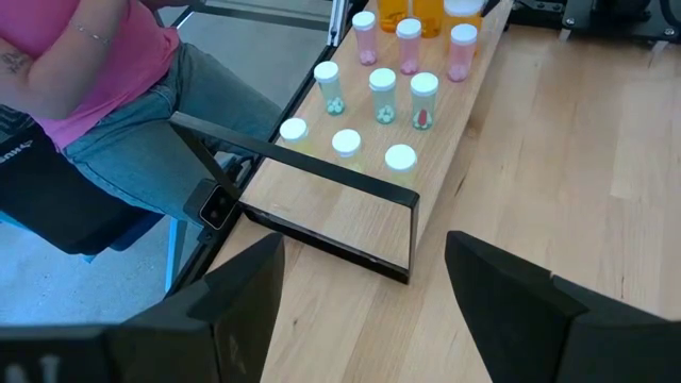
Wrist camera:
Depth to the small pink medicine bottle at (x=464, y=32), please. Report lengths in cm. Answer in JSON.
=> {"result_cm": 36.3}
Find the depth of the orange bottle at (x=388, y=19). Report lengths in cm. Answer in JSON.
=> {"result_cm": 46.6}
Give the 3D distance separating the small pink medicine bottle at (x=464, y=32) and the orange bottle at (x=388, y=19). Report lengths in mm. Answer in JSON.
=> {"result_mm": 138}
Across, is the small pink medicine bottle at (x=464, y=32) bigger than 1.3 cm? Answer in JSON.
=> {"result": true}
